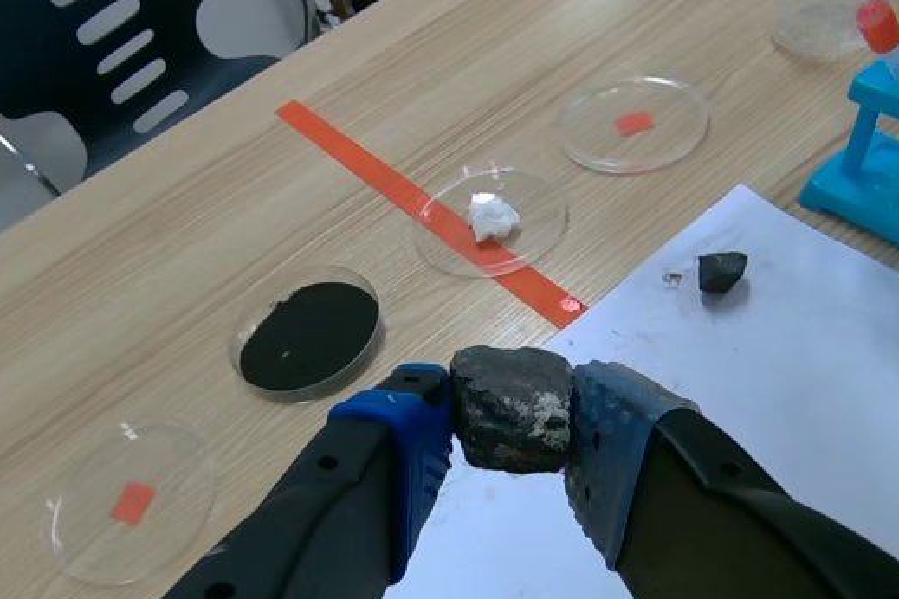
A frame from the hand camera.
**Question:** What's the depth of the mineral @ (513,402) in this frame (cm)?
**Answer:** 13.7

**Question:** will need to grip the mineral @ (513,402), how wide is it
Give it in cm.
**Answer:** 2.4

